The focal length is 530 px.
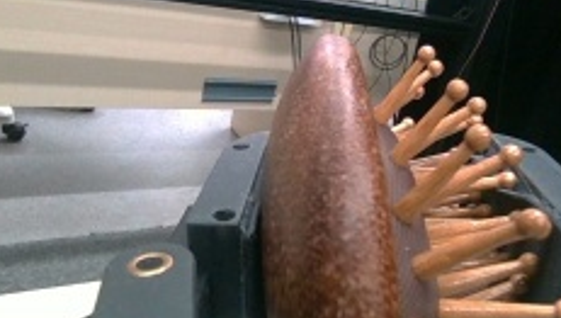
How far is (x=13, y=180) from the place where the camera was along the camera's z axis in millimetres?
1532

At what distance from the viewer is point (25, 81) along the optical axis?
123.8cm

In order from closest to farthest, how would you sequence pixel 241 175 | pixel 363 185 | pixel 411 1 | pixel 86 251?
pixel 363 185
pixel 241 175
pixel 86 251
pixel 411 1

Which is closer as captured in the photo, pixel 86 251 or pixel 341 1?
pixel 341 1

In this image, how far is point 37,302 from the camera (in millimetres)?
363

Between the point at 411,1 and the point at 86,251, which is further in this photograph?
the point at 411,1

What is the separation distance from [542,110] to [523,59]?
6.03 inches

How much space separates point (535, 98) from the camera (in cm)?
135.9

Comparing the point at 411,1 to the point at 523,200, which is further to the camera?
the point at 411,1

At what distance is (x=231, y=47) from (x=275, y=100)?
0.221m

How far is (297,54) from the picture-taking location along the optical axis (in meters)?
1.455

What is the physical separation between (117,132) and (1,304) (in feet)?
5.257

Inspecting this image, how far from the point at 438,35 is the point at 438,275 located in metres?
1.246

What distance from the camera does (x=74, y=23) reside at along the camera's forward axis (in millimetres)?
1204

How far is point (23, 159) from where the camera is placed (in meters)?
1.631

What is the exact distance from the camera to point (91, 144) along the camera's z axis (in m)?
1.787

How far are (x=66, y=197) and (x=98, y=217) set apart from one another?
0.390ft

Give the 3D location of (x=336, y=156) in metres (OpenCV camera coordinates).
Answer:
(0.008, 0.000, 0.078)

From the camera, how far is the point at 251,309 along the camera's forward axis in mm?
85

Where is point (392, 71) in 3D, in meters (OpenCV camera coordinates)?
(0.350, -0.273, 1.615)

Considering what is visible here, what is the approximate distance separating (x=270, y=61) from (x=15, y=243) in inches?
30.32

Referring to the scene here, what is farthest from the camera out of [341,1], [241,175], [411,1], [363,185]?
[411,1]

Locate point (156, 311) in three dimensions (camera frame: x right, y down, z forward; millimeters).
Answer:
(-15, 19, 66)
